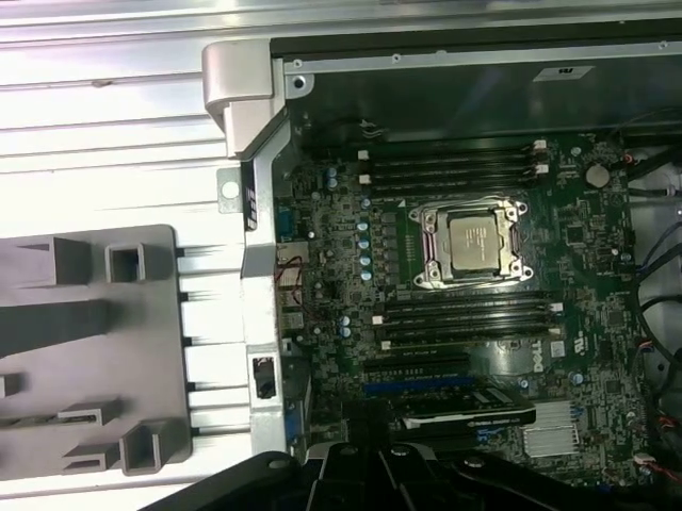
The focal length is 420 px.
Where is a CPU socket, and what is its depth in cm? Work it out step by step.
Pixel: (470, 236)
Edge pixels: (423, 247), (518, 239)
Span in the image = sqrt((518 - 423)^2 + (247 - 239)^2) = 95 px
Physical span: about 8.1 cm
Distance = focal length * physical span / span in the image = 420 * 8.1 / 95 = 35.8 cm
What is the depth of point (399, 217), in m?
0.360
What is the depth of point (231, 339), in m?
0.372
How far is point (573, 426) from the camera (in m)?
0.350
